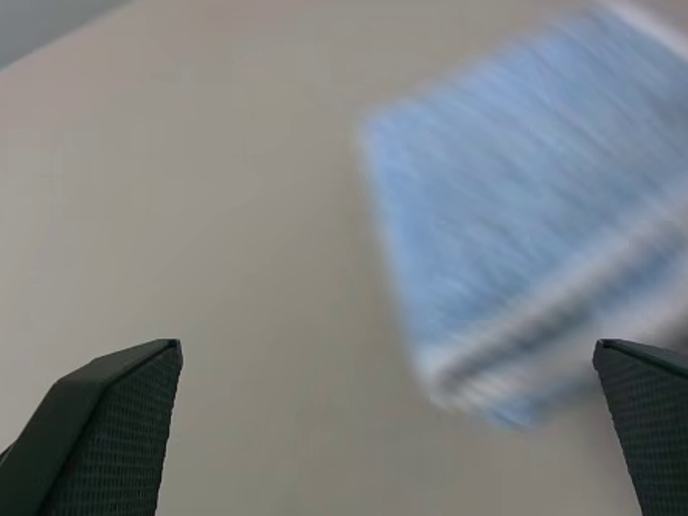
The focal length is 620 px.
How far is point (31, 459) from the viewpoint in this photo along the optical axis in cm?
6.1

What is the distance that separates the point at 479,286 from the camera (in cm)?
20.2

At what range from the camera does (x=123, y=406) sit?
0.246 feet

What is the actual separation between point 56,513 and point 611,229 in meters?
0.183

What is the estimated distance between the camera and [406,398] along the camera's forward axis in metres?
0.197

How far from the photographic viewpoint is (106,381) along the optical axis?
7.4 cm

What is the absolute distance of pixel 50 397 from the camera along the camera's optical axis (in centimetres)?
7.1

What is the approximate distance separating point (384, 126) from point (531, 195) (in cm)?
9.2

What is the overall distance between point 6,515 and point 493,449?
0.147 m

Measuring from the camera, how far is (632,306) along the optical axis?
0.180m

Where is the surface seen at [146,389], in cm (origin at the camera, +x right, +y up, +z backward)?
(-2.8, -1.9, -8.6)

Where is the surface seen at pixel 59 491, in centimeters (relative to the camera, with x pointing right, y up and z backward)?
(-2.8, -2.3, -5.8)

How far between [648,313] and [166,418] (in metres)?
0.143

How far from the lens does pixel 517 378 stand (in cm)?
18.1

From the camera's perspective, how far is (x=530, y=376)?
18.0cm

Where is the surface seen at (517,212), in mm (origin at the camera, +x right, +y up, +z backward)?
(60, 16, -214)
